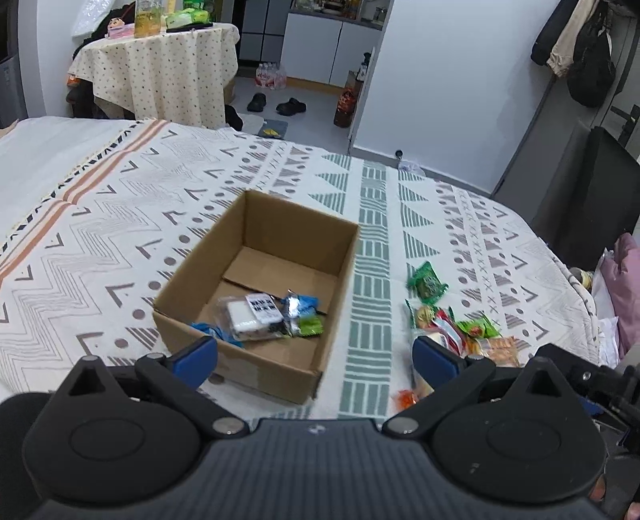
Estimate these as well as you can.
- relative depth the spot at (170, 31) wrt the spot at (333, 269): 8 in.
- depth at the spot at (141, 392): 3 in.
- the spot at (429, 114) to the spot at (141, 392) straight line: 65 in.
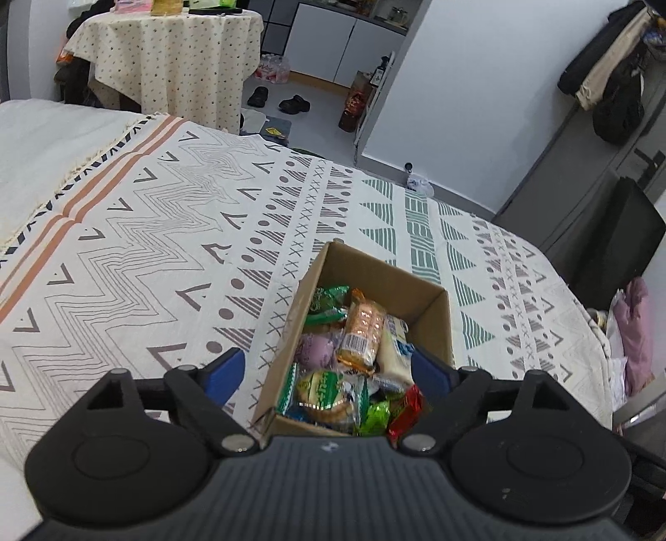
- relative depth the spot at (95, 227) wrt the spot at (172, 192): -4 in.
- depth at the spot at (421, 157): 60 in.
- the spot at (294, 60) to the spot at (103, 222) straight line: 99 in.
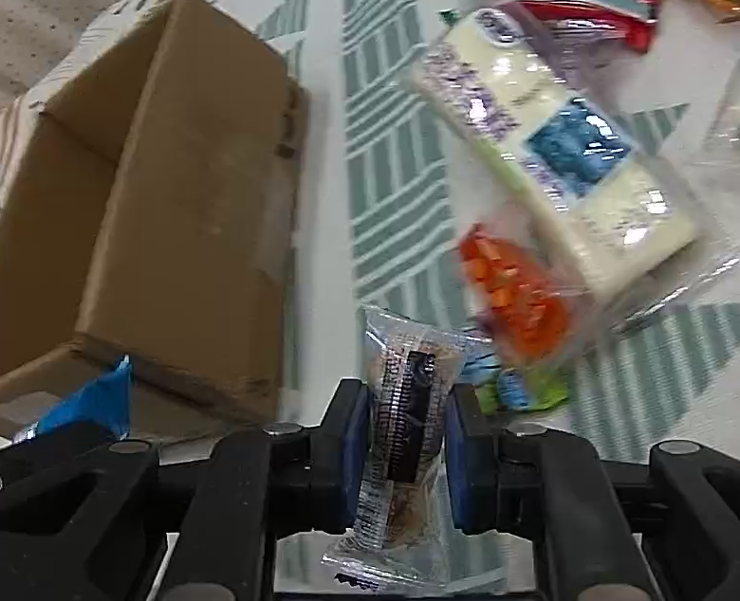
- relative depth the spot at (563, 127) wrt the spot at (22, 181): -7 in.
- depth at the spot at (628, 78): 10 in.
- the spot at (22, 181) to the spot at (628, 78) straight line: 13 in.
